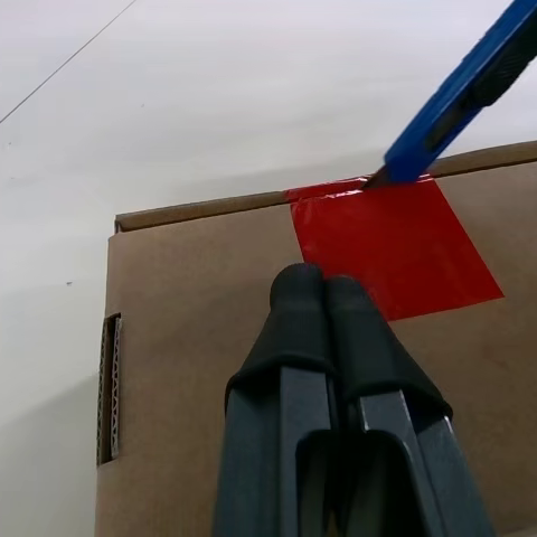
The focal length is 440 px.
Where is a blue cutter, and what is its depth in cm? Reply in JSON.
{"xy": [520, 33], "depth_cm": 12.1}
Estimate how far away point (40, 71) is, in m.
0.315
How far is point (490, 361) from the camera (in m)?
0.103
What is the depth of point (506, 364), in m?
0.103
